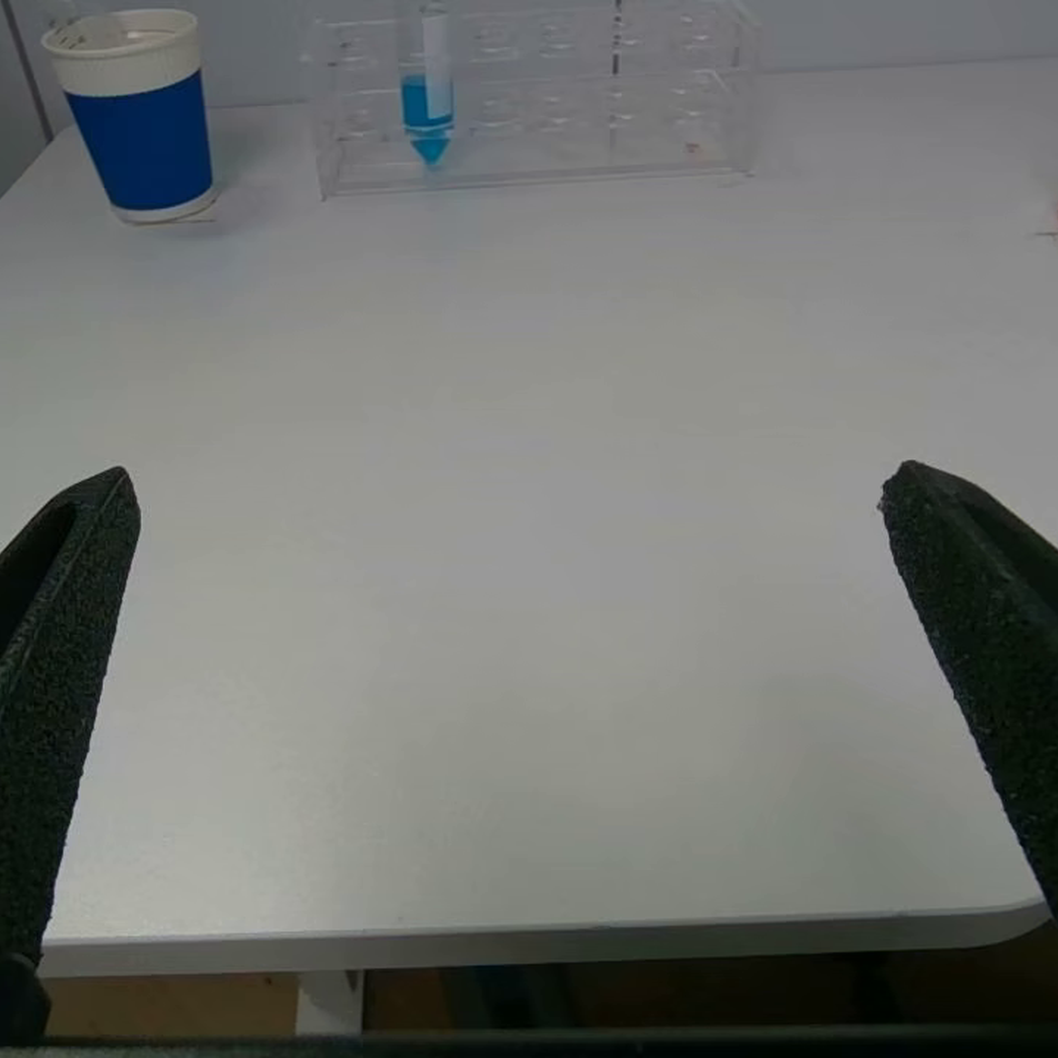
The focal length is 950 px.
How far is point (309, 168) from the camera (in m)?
0.565
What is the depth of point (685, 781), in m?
0.236
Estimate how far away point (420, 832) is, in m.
0.231
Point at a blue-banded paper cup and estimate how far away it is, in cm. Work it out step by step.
Position in the image: (127, 53)
Edge pixels: (78, 123), (203, 110)
Span in the image = √((203 − 78)² + (123 − 110)²) = 126 px
Real span ≈ 6.4 cm
Distance from the camera = focal length × real span / span in the image = 950 × 6.4 / 126 = 48.3 cm
